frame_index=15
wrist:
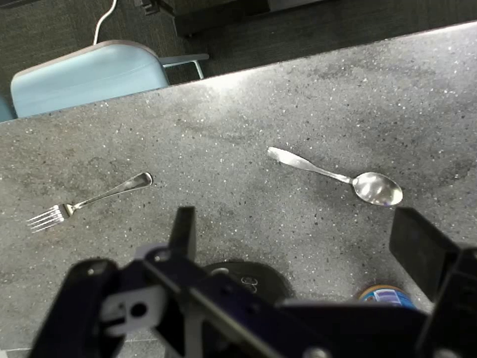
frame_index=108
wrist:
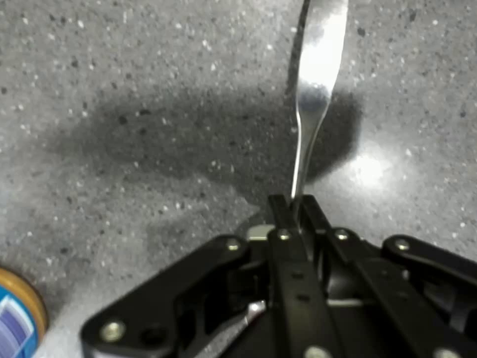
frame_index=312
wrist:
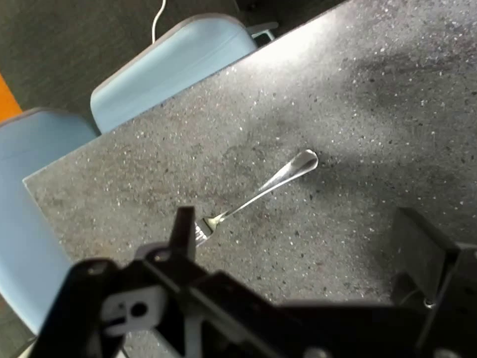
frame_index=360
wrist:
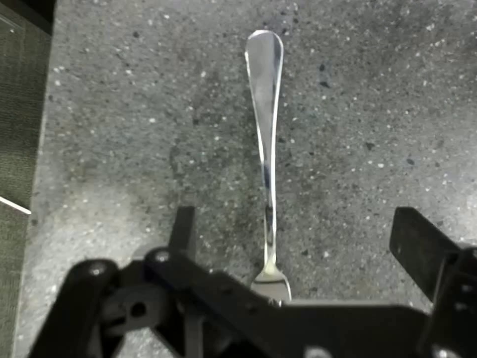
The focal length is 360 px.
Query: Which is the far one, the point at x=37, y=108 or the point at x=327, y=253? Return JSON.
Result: {"estimate": "point at x=37, y=108"}
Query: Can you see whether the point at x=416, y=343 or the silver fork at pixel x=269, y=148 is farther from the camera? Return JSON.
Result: {"estimate": "silver fork at pixel x=269, y=148"}
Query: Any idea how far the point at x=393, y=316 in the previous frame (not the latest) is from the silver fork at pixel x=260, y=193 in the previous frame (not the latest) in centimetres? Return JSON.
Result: {"estimate_cm": 29.9}
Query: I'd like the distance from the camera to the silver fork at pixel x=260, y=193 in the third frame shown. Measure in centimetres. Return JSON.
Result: {"estimate_cm": 39.2}
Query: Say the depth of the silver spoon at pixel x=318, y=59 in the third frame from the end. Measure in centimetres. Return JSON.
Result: {"estimate_cm": 15.0}
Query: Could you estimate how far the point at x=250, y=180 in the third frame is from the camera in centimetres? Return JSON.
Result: {"estimate_cm": 39.0}
